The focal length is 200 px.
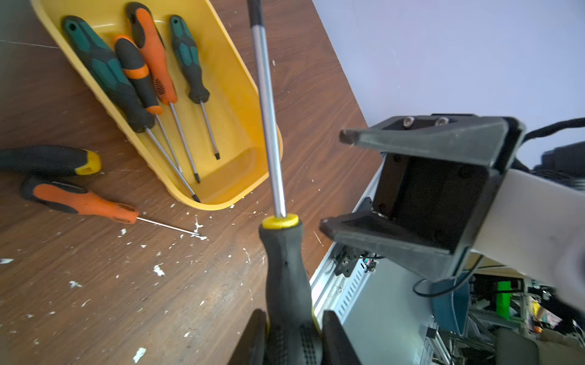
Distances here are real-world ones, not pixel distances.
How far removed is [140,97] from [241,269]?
9.44 inches

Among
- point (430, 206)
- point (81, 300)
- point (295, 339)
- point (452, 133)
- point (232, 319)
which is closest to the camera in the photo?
point (295, 339)

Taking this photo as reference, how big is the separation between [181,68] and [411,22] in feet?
1.604

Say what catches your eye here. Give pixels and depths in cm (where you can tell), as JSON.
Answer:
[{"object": "black-and-yellow screwdriver", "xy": [285, 268]}, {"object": "box", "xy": [234, 105], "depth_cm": 31.6}]

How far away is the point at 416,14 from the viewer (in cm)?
44.0

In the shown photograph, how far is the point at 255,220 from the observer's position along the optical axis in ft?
1.085

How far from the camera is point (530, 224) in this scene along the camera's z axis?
4.29 inches

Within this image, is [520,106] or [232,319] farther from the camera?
[520,106]

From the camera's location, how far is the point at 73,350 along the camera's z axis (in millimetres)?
193

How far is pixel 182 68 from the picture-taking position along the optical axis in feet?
0.886

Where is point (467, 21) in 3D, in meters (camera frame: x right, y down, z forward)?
(0.343, -0.326, 0.405)

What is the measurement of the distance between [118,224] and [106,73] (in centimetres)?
14.7

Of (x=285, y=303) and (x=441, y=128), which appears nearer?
(x=285, y=303)

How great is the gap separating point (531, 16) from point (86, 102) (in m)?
0.686

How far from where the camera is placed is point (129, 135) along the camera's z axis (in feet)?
0.612

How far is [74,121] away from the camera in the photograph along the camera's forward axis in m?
0.213

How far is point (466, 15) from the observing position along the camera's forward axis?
0.402 meters

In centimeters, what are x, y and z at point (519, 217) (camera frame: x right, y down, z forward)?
(12.5, 1.0, 11.3)
